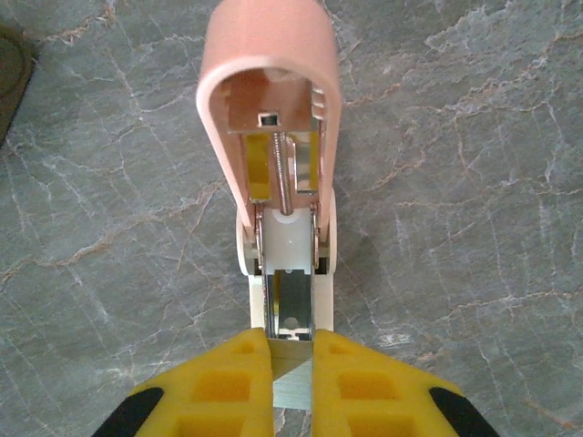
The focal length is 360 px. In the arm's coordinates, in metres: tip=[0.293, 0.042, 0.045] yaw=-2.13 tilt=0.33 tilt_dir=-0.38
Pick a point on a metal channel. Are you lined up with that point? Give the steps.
Metal channel: at (293, 296)
Going straight down, the gripper lands at: (296, 349)
Gap right in the image: about -0.001 m
Gap up in the image: about 0.010 m
Image right, in the arm's axes = (cos(yaw), sin(yaw)) = (cos(-2.13), sin(-2.13)) = (-0.531, -0.848)
Image up, in the arm's axes = (-sin(yaw), cos(yaw)) = (0.848, -0.531)
Move = gap right * image right + gap up * image up = -0.001 * (-0.531, -0.848) + 0.010 * (0.848, -0.531) = (0.009, -0.004) m
Target = tip + move = (0.293, 0.042) + (0.009, -0.004) = (0.302, 0.038) m
Length of the move = sqrt(0.009^2 + (-0.004)^2) = 0.010 m
Lined up (within 0.02 m)? 0.010 < 0.02, so yes
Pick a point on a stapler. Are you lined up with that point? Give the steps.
Stapler: at (272, 82)
Going straight down, the gripper lands at: (296, 349)
Gap right in the image: about -0.001 m
Gap up in the image: about 0.061 m
Image right, in the arm's axes = (cos(yaw), sin(yaw)) = (cos(-2.13), sin(-2.13)) = (-0.531, -0.848)
Image up, in the arm's axes = (-sin(yaw), cos(yaw)) = (0.848, -0.531)
Move = gap right * image right + gap up * image up = -0.001 * (-0.531, -0.848) + 0.061 * (0.848, -0.531) = (0.052, -0.032) m
Target = tip + move = (0.293, 0.042) + (0.052, -0.032) = (0.345, 0.010) m
Length of the move = sqrt(0.052^2 + (-0.032)^2) = 0.061 m
Lined up (within 0.02 m)? 0.061 >= 0.02, so no
